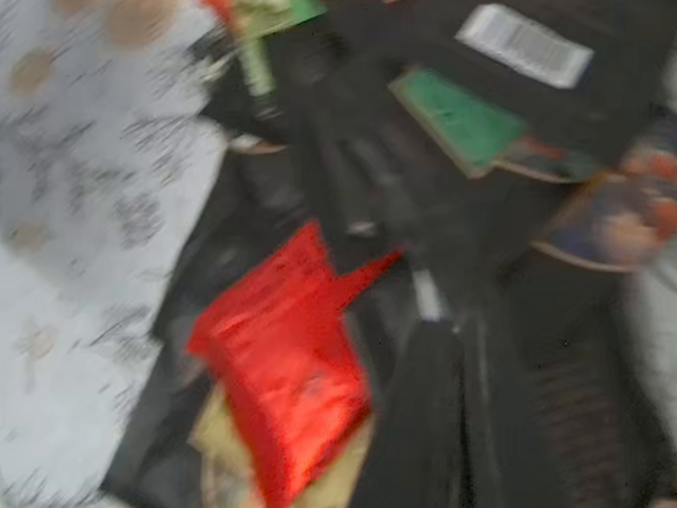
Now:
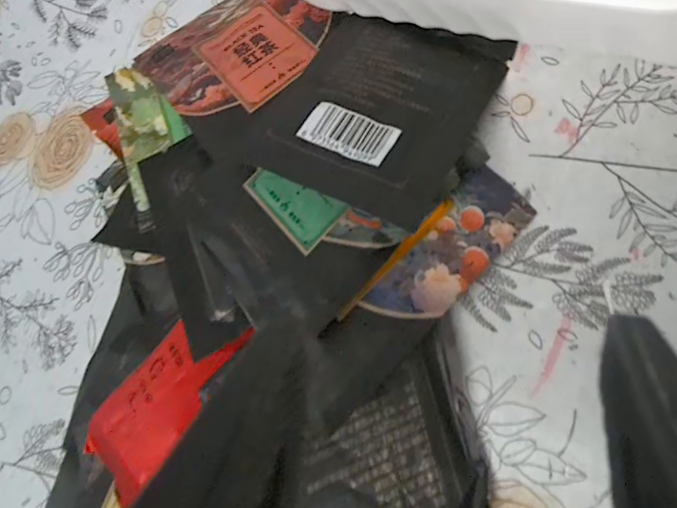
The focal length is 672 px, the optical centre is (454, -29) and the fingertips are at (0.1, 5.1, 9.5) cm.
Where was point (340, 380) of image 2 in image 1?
[514, 325]
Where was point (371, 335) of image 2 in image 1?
[548, 280]
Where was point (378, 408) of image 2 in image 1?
[552, 363]
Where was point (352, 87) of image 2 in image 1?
out of view
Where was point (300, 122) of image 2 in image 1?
[459, 22]
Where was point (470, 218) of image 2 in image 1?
[660, 163]
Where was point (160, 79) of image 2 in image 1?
out of view
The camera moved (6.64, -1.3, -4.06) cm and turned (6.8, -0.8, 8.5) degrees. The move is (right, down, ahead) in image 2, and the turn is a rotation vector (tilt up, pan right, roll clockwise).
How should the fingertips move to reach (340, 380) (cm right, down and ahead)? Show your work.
Same point in image 1: (514, 325)
Lens distortion: small
With the camera's turn undone = (514, 325) rotated by (-6.8, 0.8, -8.5) degrees = (590, 420)
Shift in x = 590 - 340 = 250 px
Pixels from centre = 590 - 454 = 136 px
Depth = (focal length * move right - pixels from centre * move ahead) / shift = (672 * 6.64 - 136 * (-4.06)) / 250 = (4462.08 - (-552.16)) / 250 = 5014.24 / 250 = 20.1 cm
Right of the camera: about -3.4 cm
Down from the camera: about 11.5 cm
Offset = (right, down, depth) - fingertips = (-3.4, 11.5, 20.1) - (0.1, 5.1, 9.5) = (-3.5, 6.4, 10.6) cm
Would closing now pinch that exact spot? no
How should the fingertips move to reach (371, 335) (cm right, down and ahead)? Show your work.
Same point in image 1: (548, 280)
Lens distortion: small
With the camera's turn undone = (548, 280) rotated by (-6.8, 0.8, -8.5) degrees = (618, 364)
Shift in x = 618 - 371 = 247 px
Pixels from centre = 618 - 454 = 164 px
Depth = (focal length * move right - pixels from centre * move ahead) / shift = (672 * 6.64 - 164 * (-4.06)) / 247 = (4462.08 - (-665.84)) / 247 = 5127.92 / 247 = 20.8 cm
Right of the camera: about -2.6 cm
Down from the camera: about 10.5 cm
Offset = (right, down, depth) - fingertips = (-2.6, 10.5, 20.8) - (0.1, 5.1, 9.5) = (-2.7, 5.4, 11.3) cm
Would closing now pinch that exact spot? no
